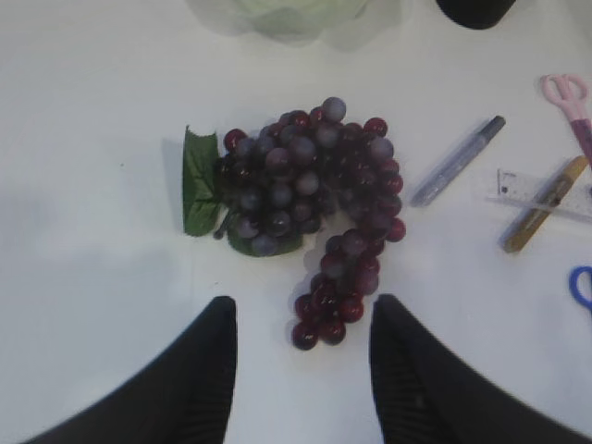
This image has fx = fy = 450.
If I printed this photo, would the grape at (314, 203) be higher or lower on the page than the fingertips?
higher
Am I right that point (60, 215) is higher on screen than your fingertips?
yes
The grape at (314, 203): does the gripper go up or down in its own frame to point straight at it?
down
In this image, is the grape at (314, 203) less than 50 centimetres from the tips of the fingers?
yes
